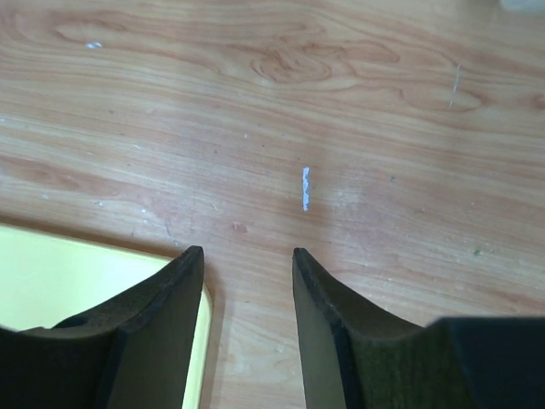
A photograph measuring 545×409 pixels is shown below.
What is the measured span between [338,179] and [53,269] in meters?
0.199

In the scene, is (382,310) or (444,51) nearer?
(382,310)

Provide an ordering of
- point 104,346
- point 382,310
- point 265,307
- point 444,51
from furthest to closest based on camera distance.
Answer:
point 265,307
point 444,51
point 382,310
point 104,346

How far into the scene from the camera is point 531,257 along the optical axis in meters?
0.213

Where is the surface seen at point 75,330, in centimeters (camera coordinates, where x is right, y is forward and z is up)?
(-3.6, 6.4, -2.3)

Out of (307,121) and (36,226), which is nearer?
(307,121)

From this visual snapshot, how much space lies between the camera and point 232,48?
0.691 feet

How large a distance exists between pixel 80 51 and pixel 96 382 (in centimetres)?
22.5

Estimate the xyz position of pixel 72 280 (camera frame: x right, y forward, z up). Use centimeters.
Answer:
(-13.6, 24.0, -5.2)

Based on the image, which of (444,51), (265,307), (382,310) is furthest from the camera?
(265,307)

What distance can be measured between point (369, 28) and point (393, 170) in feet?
0.265

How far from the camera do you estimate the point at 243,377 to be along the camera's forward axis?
242mm

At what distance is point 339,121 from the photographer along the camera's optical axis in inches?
8.33

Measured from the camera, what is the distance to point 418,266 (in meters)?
0.220

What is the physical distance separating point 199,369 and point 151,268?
0.246 feet

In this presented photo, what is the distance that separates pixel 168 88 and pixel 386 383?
20.8cm

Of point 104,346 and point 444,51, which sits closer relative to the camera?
point 104,346

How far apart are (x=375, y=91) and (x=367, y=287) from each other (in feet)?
0.384

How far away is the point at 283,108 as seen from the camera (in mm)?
213

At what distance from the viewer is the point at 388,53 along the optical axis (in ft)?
0.668

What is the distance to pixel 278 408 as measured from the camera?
0.243 meters

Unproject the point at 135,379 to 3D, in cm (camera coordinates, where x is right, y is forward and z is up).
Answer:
(-2.7, 6.9, -3.4)

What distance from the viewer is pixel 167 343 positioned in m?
0.092
